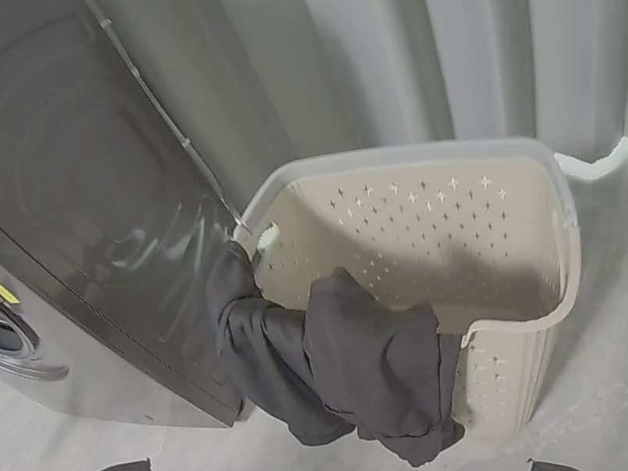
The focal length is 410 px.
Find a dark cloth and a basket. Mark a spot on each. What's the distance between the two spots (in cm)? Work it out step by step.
Dark cloth: at (333, 369), depth ≈ 38.1 cm
Basket: at (464, 227), depth ≈ 56.5 cm
Gap in the image plane ≈ 24.2 cm
Depth gap = 56.5 - 38.1 = 18.4 cm
Total distance = √(gap in the image plane² + depth gap²) = √(24.2² + 18.4²) = 30.4 cm
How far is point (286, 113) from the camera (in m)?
0.78
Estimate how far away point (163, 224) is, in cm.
62.5
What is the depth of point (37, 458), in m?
0.86
